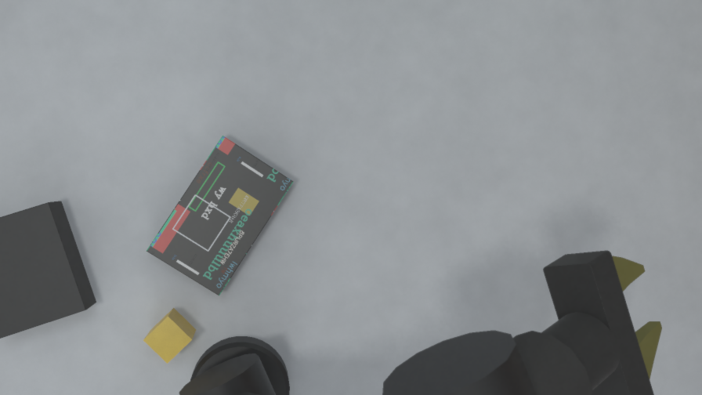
what is distance of the box at (220, 215) to the camera
Answer in a sentence.
The distance from the camera to the box at (220, 215) is 68.1 centimeters.

Need depth of the block at (170, 335) from the camera. Answer in a sentence.
The camera sees the block at (170, 335) at a depth of 66.0 centimeters.

how far away is the spot at (512, 78) from the camera in this shot
Answer in a sentence.
In camera coordinates, the spot at (512, 78) has a depth of 75.0 centimeters.

What depth does the camera see the spot at (76, 251) at? Answer in a sentence.
The image puts the spot at (76, 251) at a depth of 68.0 centimeters.

Which one is more distant from the lens: the spot at (563, 356) or the spot at (23, 215)? Answer in a sentence.
From the camera's viewpoint, the farther of the spot at (563, 356) and the spot at (23, 215) is the spot at (23, 215).

What's the straight distance from the box at (220, 215) over to the block at (170, 335)? Answer in a sentence.
The segment joining the box at (220, 215) and the block at (170, 335) has a length of 12.7 centimeters.

